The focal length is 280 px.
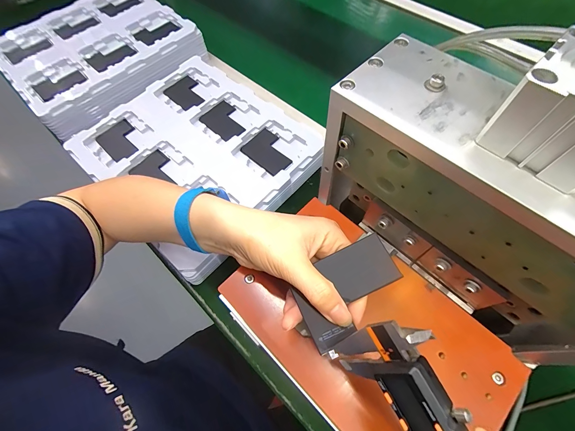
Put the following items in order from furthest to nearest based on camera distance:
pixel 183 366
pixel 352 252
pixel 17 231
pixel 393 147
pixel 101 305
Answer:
pixel 101 305 > pixel 183 366 > pixel 17 231 > pixel 352 252 > pixel 393 147

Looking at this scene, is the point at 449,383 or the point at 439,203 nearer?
the point at 439,203

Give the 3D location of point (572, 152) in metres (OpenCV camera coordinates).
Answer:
(0.128, -0.029, 0.126)

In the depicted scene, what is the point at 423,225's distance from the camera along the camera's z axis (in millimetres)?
209

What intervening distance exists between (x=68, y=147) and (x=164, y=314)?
0.512 metres

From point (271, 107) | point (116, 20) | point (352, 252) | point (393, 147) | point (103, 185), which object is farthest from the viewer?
point (116, 20)

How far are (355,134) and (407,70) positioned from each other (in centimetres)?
5.1

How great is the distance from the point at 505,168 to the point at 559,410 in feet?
1.061

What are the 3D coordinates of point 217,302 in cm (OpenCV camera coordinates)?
(-9.2, 11.4, 36.6)

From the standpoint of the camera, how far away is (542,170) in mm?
140

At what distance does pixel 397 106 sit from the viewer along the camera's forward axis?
0.556 ft

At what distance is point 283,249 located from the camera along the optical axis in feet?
0.661

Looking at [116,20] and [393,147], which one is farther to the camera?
[116,20]

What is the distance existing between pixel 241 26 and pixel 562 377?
3.151 ft

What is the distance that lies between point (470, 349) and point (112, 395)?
283 millimetres

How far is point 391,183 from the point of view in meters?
0.203

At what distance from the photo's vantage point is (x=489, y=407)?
212 mm

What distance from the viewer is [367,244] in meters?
0.210

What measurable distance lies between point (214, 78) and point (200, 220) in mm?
363

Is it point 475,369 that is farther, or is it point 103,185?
point 103,185

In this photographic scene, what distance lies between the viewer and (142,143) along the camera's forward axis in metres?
0.441

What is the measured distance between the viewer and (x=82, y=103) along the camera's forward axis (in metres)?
0.467

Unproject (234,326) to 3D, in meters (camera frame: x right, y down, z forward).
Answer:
(-0.066, 0.139, 0.350)
